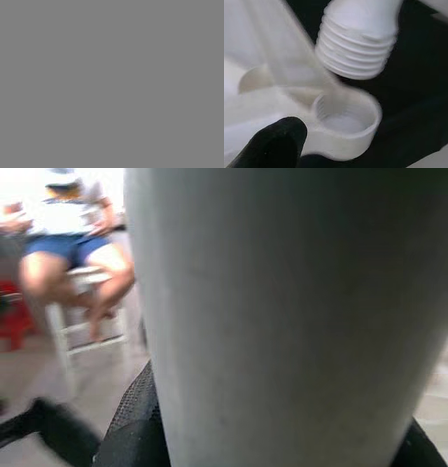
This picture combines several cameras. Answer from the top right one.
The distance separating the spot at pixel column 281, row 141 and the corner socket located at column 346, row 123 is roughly 115 millimetres.
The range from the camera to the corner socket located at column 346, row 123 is 190 millimetres.
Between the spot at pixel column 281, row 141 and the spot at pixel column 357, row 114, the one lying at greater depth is the spot at pixel column 357, row 114.
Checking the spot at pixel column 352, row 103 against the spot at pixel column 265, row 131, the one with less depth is the spot at pixel column 265, row 131.
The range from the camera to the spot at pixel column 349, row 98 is 198 millimetres.
